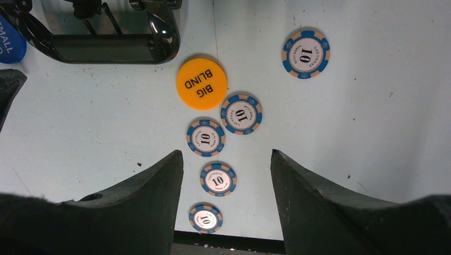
Only counting the approach direction, the orange BIG BLIND button at column 201, row 76 is forward of the fingertip plane by 8.9 cm.
To be in line with the blue button at column 13, row 42, the fingertips should slide 21.1 cm left.
With the gripper as reference, the orange BIG BLIND button at column 201, row 76 sits to the left.
